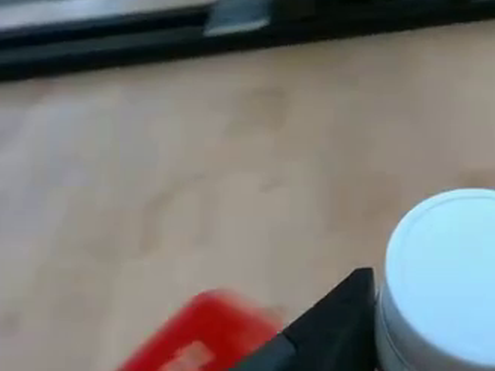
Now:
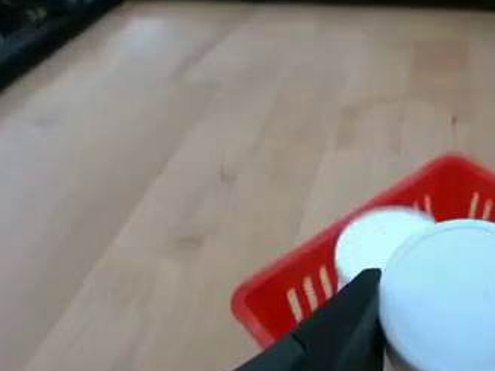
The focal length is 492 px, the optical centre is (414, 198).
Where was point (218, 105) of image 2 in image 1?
[2, 223]
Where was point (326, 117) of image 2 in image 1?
[128, 214]
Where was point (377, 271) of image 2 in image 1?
on the gripper
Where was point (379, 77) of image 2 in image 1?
[190, 149]
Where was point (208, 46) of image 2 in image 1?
out of view
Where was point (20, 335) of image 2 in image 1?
out of view
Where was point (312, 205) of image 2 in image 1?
[108, 334]
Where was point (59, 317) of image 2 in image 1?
out of view
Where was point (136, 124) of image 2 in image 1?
out of view
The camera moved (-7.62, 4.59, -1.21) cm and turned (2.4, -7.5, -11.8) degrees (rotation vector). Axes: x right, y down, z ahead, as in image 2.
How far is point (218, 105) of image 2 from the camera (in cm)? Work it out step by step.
Same point in image 1: (2, 223)
Lens distortion: too large to triangulate
Depth by eye ≈ 34.3 cm
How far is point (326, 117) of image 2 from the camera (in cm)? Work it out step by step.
Same point in image 1: (128, 214)
Lens distortion: small
Corrected for the turn = (128, 214) rotated by (-2.4, 7.5, 11.8) degrees = (209, 184)
Shift in x = 209 - 326 = -117 px
Pixels from centre = 209 - 414 = -205 px
Depth = (focal length · move right - pixels from centre · move ahead) / shift = (492 · (-7.62) - (-205) · (-1.21)) / (-117) = (-3749.04 - 248.05) / (-117) = -3997.09 / (-117) = 34.2 cm
